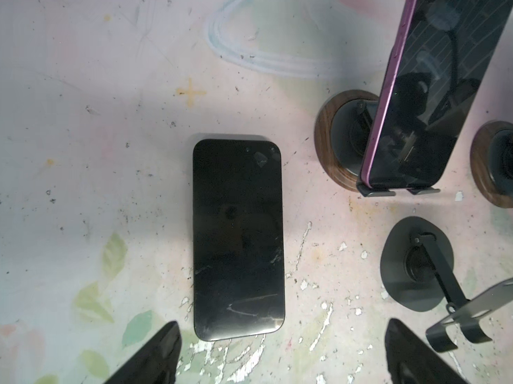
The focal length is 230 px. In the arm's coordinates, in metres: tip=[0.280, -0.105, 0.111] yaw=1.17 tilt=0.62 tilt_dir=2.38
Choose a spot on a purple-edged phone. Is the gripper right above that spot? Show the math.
Purple-edged phone: at (460, 2)
Where the gripper would land: (248, 277)
Error right in the image ~ 0.100 m
Error up in the image ~ 0.153 m
Image right, in the arm's axes = (cos(yaw), sin(yaw)) = (cos(1.17), sin(1.17)) = (0.390, 0.921)
Image up, in the arm's axes = (-sin(yaw), cos(yaw)) = (-0.921, 0.390)
Move = error right * image right + error up * image up = 0.100 * (0.390, 0.921) + 0.153 * (-0.921, 0.390) = (-0.102, 0.152) m
New position = tip + move = (0.280, -0.105) + (-0.102, 0.152) = (0.178, 0.047) m
Distance to move = sqrt((-0.102)**2 + 0.152**2) = 0.183 m
Lined up (within 0.02 m)? 0.183 >= 0.02, so no
